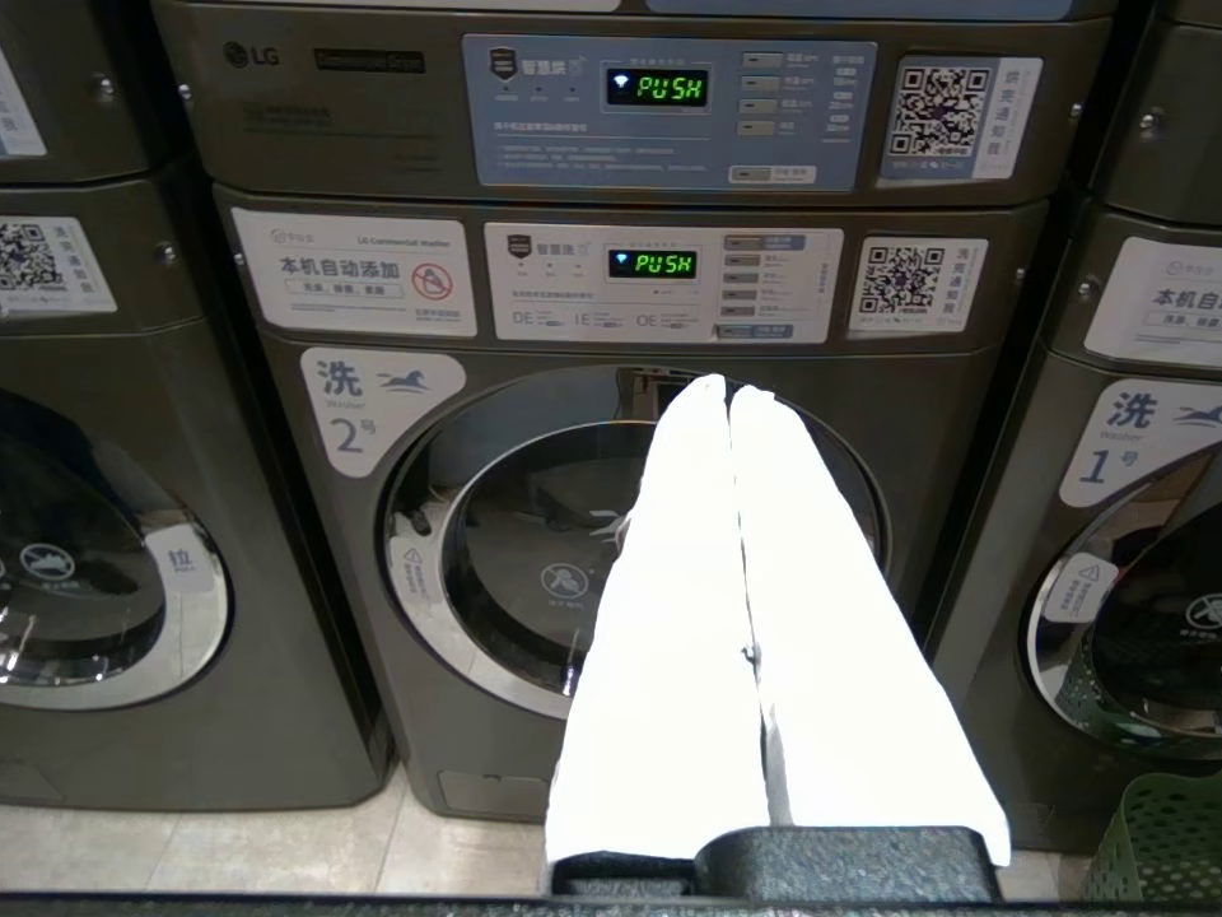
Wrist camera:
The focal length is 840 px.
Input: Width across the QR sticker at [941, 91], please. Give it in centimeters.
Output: 6.5 cm
